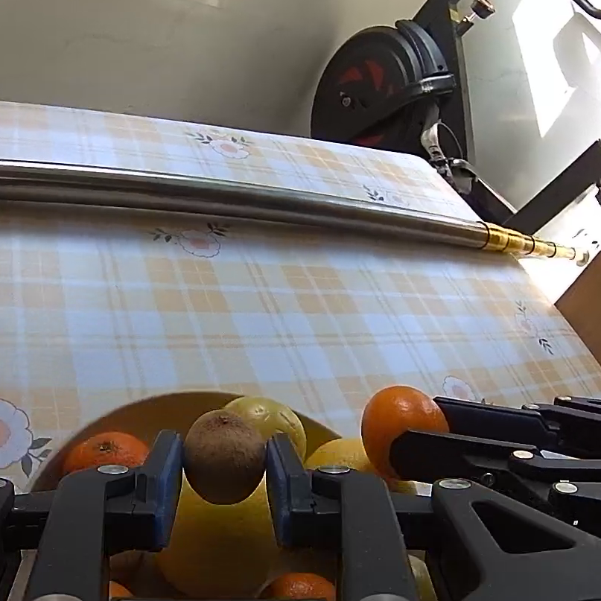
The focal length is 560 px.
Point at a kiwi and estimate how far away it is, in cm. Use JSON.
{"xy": [224, 449], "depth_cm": 14.3}
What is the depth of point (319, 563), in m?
0.237
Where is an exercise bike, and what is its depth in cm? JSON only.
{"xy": [394, 86], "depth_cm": 121.8}
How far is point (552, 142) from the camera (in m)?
1.125
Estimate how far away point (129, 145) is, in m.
0.461
